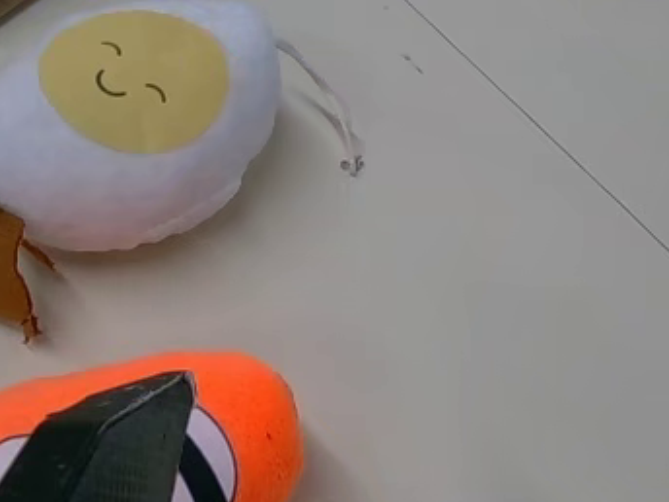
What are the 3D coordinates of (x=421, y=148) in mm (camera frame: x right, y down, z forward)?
(32, -37, 280)

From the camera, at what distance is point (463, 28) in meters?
0.32

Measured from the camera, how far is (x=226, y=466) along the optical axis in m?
0.15

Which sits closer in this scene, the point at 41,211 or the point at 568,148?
the point at 41,211

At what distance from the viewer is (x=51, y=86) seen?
21.0 centimetres

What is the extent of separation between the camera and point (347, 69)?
0.30 meters

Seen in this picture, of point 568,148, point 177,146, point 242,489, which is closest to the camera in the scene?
point 242,489

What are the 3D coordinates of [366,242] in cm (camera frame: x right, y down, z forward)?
(1.1, -0.3, 25.3)

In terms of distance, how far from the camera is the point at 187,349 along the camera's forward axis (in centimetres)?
22.0

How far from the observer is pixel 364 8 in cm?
31.8

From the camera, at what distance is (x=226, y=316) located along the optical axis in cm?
22.9

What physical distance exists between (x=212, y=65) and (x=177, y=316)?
7.3 centimetres

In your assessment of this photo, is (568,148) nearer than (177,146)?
No

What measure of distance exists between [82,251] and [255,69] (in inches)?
2.93

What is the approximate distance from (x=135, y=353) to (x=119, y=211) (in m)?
0.04

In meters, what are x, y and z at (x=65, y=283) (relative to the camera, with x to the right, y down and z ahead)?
(-0.077, 0.010, 0.226)

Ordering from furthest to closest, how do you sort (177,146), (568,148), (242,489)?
(568,148), (177,146), (242,489)

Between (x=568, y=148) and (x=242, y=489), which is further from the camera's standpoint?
(x=568, y=148)

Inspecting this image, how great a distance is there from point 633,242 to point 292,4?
16.0cm

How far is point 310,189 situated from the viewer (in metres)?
0.26

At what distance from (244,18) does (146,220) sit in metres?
0.07

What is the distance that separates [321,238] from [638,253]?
116 millimetres

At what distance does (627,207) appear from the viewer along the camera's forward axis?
0.932 feet
